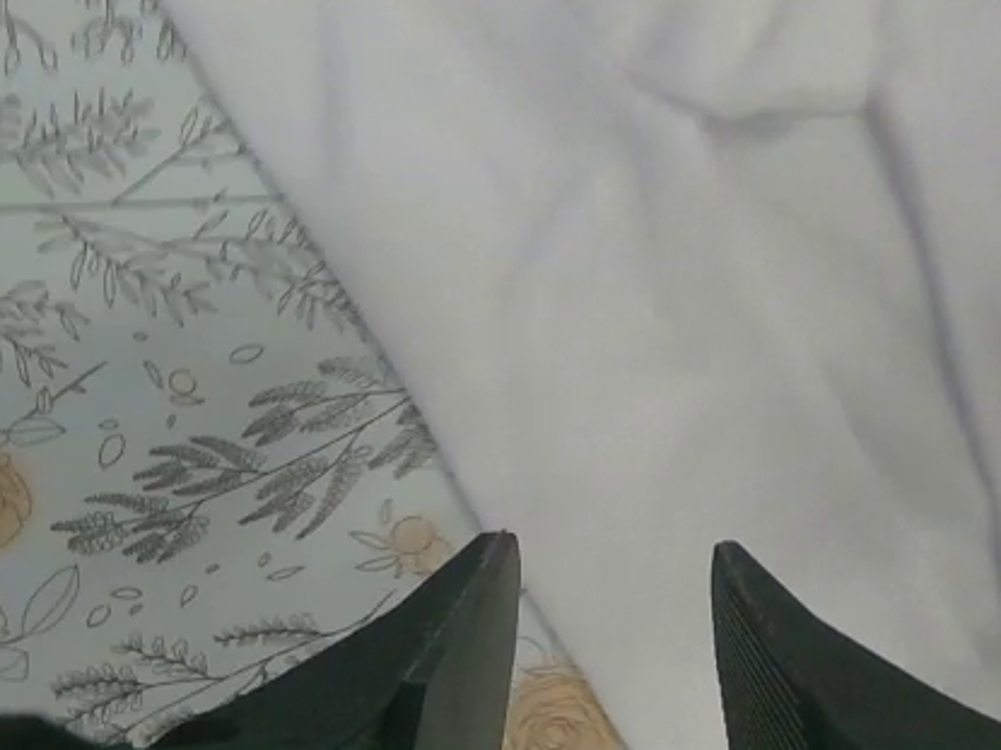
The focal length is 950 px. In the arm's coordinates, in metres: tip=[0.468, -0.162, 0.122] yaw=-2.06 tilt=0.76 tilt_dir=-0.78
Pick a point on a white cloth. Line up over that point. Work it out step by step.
White cloth: pixel (748, 194)
Where the gripper would land: (509, 450)
Error right in the image ≈ 0.064 m
Error up in the image ≈ 0.067 m
Image right, in the arm's axes = (cos(yaw), sin(yaw)) = (cos(-2.06), sin(-2.06)) = (-0.470, -0.883)
Image up, in the arm's axes = (-sin(yaw), cos(yaw)) = (0.883, -0.470)
Move = error right · image right + error up · image up = 0.064 · (-0.470, -0.883) + 0.067 · (0.883, -0.470) = (0.029, -0.088) m
New position = tip + move = (0.468, -0.162) + (0.029, -0.088) = (0.497, -0.250) m
Distance to move = √(0.029² + (-0.088)²) = 0.093 m
Already lined up (within 0.02 m)? 0.093 ≥ 0.02, so no
